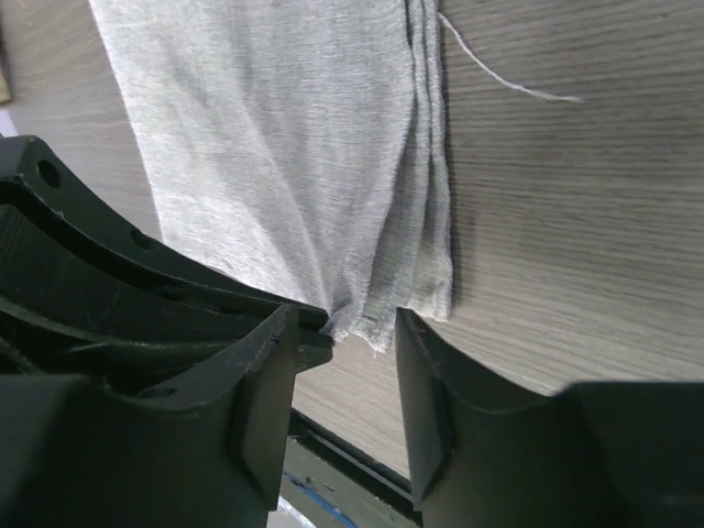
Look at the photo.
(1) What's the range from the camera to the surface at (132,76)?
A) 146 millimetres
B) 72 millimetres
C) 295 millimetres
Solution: C)
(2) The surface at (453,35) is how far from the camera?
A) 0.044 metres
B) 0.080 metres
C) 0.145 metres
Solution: C)
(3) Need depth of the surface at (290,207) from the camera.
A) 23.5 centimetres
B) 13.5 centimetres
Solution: A)
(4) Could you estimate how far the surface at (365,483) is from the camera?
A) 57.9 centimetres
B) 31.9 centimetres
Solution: B)
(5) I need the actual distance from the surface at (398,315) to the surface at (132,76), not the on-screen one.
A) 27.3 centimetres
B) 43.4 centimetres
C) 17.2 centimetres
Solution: A)
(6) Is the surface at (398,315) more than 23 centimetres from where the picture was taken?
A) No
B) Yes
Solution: A)
